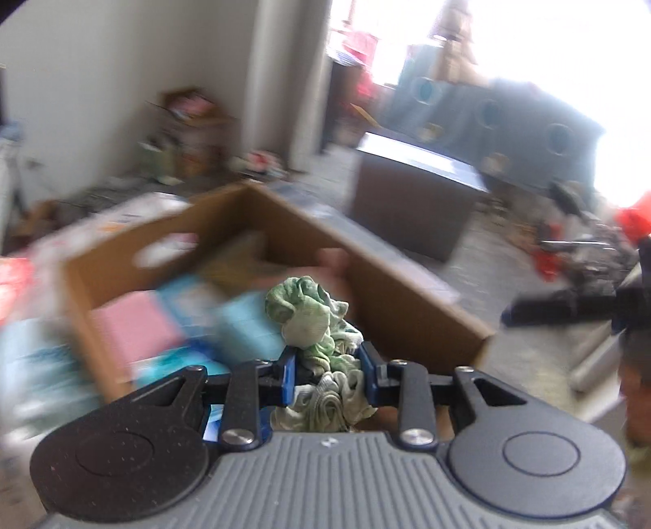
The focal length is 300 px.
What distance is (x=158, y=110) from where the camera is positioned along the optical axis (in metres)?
1.419

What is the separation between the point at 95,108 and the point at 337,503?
203.0 cm

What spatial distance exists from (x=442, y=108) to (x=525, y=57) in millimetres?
789

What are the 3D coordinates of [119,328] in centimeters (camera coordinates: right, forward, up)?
(-24.5, 28.9, -6.1)

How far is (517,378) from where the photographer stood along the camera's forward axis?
93.6cm

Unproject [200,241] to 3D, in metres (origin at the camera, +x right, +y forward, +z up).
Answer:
(-0.182, 0.399, 0.049)

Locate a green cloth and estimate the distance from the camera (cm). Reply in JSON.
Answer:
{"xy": [313, 322], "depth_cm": 13.3}

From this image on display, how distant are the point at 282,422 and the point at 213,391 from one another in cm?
4.1

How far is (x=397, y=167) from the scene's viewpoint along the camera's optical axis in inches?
45.80

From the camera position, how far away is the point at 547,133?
144.6cm

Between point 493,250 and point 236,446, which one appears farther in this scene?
point 493,250

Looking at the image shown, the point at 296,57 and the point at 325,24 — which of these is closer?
the point at 325,24

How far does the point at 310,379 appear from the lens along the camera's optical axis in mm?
127

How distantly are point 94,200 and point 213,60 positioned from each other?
1.088m

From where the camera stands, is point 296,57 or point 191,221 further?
point 296,57

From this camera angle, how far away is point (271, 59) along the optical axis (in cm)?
126.0

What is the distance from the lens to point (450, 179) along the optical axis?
1.125 m

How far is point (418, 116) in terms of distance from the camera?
2.065 metres
